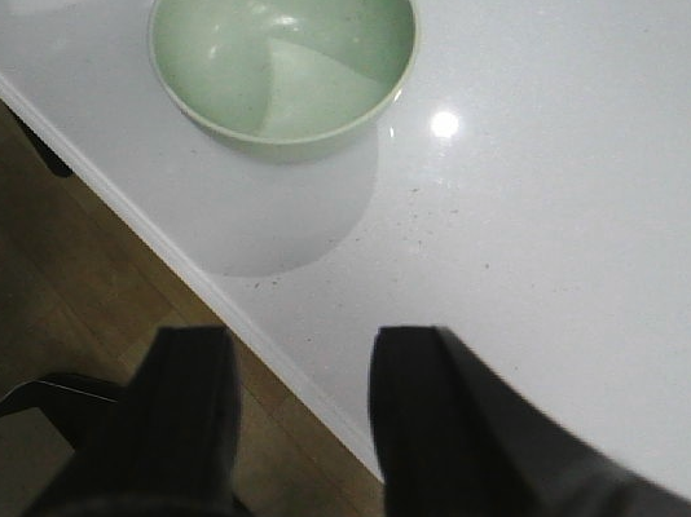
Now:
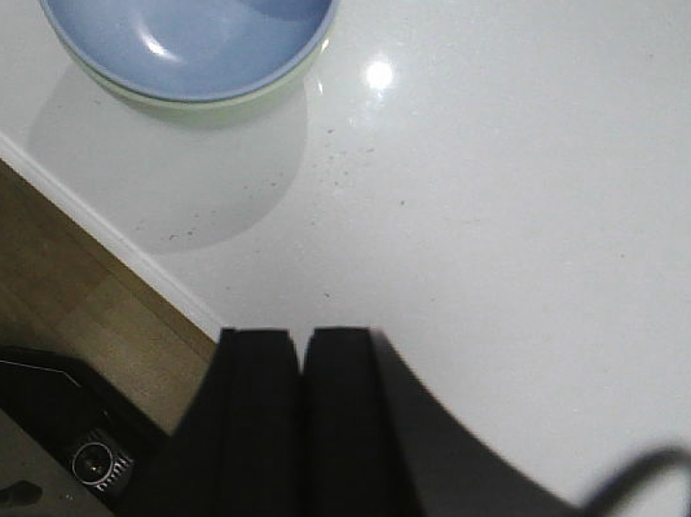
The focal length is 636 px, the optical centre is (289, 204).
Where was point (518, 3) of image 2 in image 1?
[596, 59]
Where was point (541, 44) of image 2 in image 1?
[620, 100]
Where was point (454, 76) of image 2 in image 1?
[530, 128]
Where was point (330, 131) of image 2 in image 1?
[403, 176]
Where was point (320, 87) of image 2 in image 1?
[391, 132]
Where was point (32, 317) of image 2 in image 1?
[97, 346]
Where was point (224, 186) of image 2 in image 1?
[298, 224]
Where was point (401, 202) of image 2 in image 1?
[473, 249]
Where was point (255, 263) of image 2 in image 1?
[325, 300]
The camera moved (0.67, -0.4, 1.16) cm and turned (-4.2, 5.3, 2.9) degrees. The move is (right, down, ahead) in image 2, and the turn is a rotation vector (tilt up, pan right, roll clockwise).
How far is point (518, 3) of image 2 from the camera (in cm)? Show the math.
Match in image 1: (596, 59)
Lens distortion: small
Without the rotation = (596, 59) rotated by (4.2, -5.3, -2.9) degrees = (523, 2)
Disparity in x = 523 - 518 = 5 px, too small to triangulate
Depth ≈ 37.1 cm
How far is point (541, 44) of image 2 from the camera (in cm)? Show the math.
Match in image 1: (620, 100)
Lens distortion: small
Without the rotation = (620, 100) rotated by (4.2, -5.3, -2.9) degrees = (546, 42)
Disparity in x = 546 - 541 = 5 px, too small to triangulate
Depth ≈ 36.1 cm
